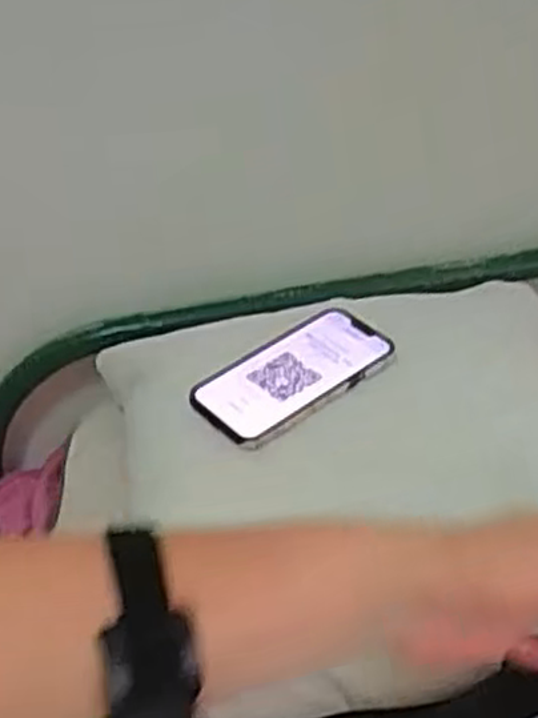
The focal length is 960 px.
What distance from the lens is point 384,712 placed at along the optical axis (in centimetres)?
61.2

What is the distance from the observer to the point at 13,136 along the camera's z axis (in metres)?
0.573

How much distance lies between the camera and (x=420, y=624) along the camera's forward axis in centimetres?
38.0

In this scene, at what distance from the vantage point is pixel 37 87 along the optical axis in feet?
1.689

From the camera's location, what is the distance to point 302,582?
37.8 cm

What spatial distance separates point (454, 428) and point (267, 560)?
45.4cm

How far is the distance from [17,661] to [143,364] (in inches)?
19.67

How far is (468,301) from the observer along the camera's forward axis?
2.874 ft

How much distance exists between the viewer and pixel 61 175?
667mm

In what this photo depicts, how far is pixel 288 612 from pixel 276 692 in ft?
0.828

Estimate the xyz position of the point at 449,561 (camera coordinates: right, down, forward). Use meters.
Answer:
(0.073, 0.082, 0.382)

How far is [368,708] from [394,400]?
0.281m

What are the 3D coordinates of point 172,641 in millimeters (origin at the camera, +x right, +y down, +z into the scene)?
(-36, 106, 358)

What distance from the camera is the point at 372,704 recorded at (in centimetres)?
61.4

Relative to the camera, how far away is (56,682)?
349 mm

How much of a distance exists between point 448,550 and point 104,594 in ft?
0.452

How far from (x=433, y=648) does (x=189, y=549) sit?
0.108 meters

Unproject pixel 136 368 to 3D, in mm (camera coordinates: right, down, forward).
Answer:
(-114, 8, 830)
